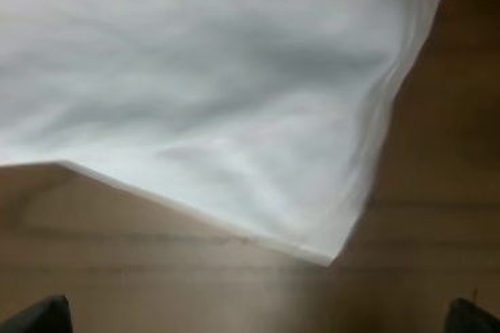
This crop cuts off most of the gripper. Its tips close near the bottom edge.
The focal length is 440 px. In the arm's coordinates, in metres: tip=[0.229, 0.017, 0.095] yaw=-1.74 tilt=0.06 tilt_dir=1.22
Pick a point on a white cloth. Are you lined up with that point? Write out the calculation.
White cloth: at (181, 59)
Spot straight below the gripper: (273, 151)
Gap right in the picture: about -0.038 m
Gap up in the picture: about 0.039 m
Picture right, in the arm's axes = (cos(yaw), sin(yaw)) = (cos(-1.74), sin(-1.74)) = (-0.168, -0.986)
Picture up, in the arm's axes = (-sin(yaw), cos(yaw)) = (0.986, -0.168)
Move = gap right * picture right + gap up * picture up = -0.038 * (-0.168, -0.986) + 0.039 * (0.986, -0.168) = (0.045, 0.031) m
Goal = tip + move = (0.229, 0.017) + (0.045, 0.031) = (0.274, 0.048) m
Distance to move = sqrt(0.045^2 + 0.031^2) = 0.055 m
Lined up (within 0.02 m)? 0.055 >= 0.02, so no
